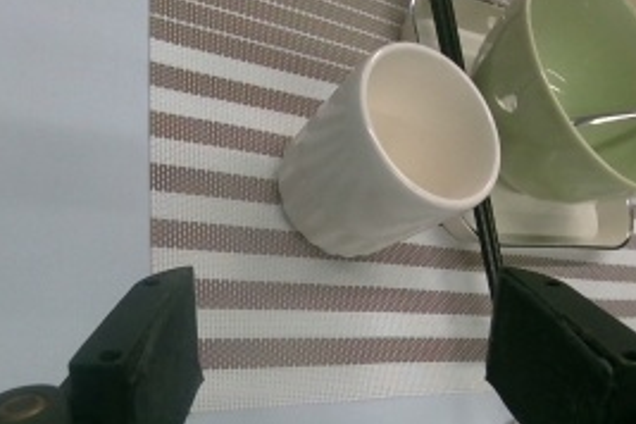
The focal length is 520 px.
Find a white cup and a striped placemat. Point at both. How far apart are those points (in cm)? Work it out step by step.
White cup: pixel (389, 165), depth ≈ 16.2 cm
Striped placemat: pixel (325, 327), depth ≈ 21.6 cm
Gap in the image plane ≈ 5.9 cm
Depth gap = 21.6 - 16.2 = 5.4 cm
Straight-line distance = √(gap in the image plane² + depth gap²) = √(5.9² + 5.4²) = 8.0 cm
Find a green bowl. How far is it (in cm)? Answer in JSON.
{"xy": [572, 63], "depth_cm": 29.2}
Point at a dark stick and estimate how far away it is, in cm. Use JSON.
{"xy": [446, 25], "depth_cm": 26.8}
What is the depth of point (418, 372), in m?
0.232
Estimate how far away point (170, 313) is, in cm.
8.5
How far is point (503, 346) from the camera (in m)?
0.096
